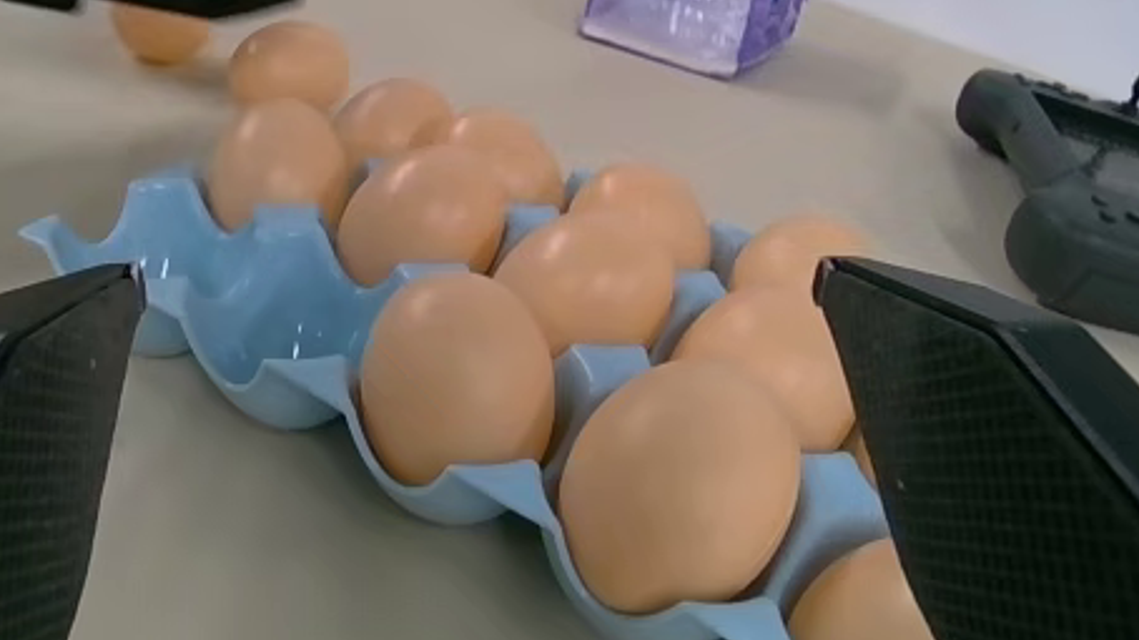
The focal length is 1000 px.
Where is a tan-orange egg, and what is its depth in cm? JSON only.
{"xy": [681, 480], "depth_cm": 17.8}
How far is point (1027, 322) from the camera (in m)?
0.08
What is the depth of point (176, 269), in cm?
26.4
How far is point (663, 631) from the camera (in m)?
0.18
